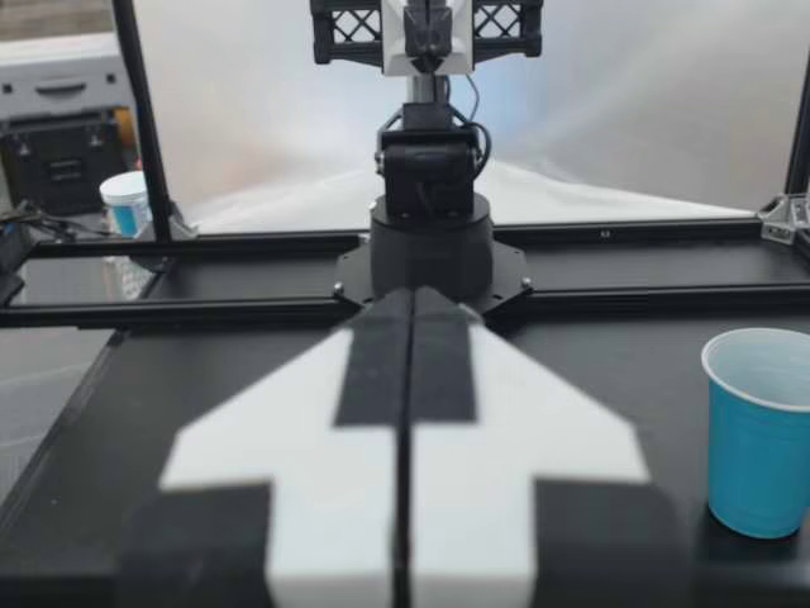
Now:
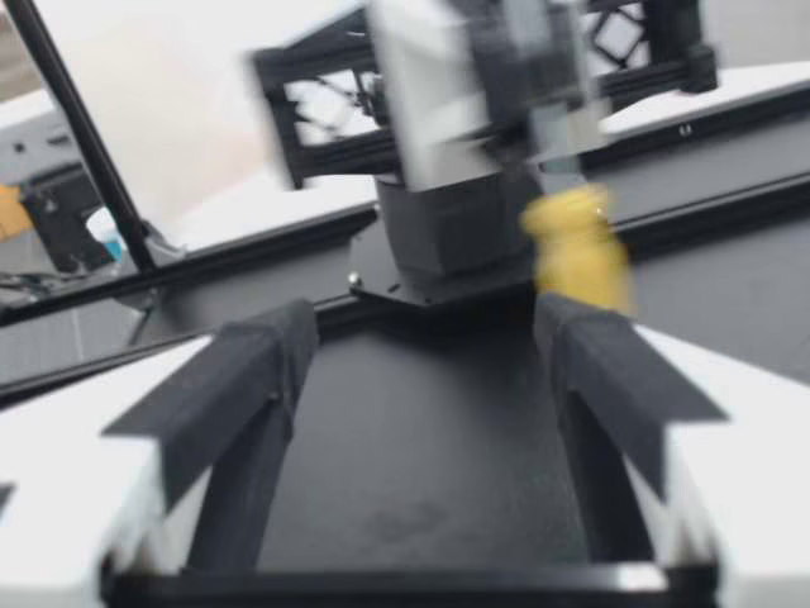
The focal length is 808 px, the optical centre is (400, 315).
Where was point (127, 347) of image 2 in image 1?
[139, 299]
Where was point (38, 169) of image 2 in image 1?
[20, 112]
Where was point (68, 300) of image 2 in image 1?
[89, 250]
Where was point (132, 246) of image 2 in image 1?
[156, 219]
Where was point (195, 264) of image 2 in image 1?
[205, 245]
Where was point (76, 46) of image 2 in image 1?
[159, 55]
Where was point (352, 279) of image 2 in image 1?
[337, 286]
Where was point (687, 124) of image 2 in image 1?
[608, 230]
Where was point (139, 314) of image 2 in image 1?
[151, 275]
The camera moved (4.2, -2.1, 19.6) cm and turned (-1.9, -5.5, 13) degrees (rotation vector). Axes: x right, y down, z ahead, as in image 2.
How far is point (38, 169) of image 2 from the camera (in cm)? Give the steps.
Same point in image 1: (20, 112)
Lens distortion: small
With the camera's turn undone = (20, 112) rotated by (1.9, 5.5, -13) degrees = (71, 172)
Parallax in x = 71 − 38 = 33 px
Pixels from centre = 71 − 400 = -329 px
Depth = (focal length × move right − pixels from centre × move ahead) ÷ parallax = (808 × 4.2 − (-329) × 19.6) ÷ 33 = (3393.6 − (-6448.4)) ÷ 33 = 9842 ÷ 33 = 298.2 cm
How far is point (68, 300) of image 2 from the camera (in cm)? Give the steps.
Same point in image 1: (89, 250)
Lens distortion: small
With the camera's turn undone = (89, 250) rotated by (1.9, 5.5, -13) degrees = (165, 287)
Parallax in x = 165 − 68 = 97 px
Pixels from centre = 165 − 400 = -235 px
Depth = (focal length × move right − pixels from centre × move ahead) ÷ parallax = (808 × 4.2 − (-235) × 19.6) ÷ 97 = (3393.6 − (-4606)) ÷ 97 = 7999.6 ÷ 97 = 82.5 cm
